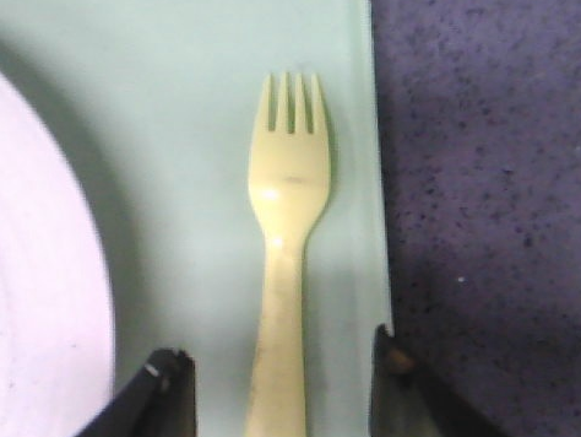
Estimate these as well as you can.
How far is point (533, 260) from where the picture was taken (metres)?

0.195

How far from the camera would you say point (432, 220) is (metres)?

0.196

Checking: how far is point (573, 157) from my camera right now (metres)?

0.200

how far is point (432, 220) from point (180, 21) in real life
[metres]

0.105

